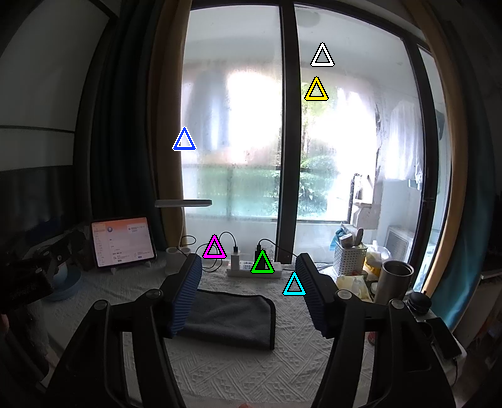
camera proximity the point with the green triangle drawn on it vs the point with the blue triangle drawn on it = The point with the green triangle drawn on it.
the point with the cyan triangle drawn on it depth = 590 millimetres.
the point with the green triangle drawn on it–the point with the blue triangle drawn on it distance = 586 millimetres.
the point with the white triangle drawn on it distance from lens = 649 millimetres.
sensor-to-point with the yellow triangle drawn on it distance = 693 millimetres.
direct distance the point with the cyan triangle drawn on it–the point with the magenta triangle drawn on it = 405 millimetres.
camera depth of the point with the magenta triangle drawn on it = 850 millimetres.
